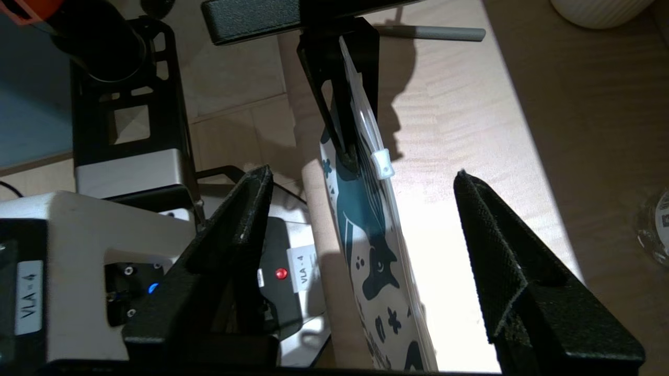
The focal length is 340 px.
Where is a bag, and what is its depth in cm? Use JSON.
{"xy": [376, 246], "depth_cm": 17.0}
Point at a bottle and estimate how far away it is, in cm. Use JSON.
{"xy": [653, 224], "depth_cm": 25.9}
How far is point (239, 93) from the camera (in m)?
1.22
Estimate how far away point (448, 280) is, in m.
0.28
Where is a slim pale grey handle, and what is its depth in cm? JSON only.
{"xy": [434, 33], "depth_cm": 32.9}
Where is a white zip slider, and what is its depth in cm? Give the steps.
Position in the image: (381, 164)
Endpoints: (378, 150), (387, 179)
Span in pixels = √((387 − 378)² + (179 − 150)²) = 30 px
Physical span ≈ 1.3 cm
Depth = focal length × physical span ÷ span in pixels = 340 × 1.3 ÷ 30 = 14.7 cm
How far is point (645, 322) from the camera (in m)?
0.26
